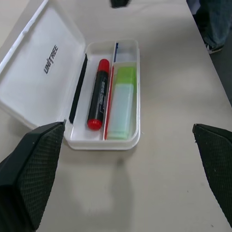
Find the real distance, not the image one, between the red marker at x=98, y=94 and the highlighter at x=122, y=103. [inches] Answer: 1.3 in.
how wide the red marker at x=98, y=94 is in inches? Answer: 0.6 in.
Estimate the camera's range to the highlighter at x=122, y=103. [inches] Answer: 8.6 in.
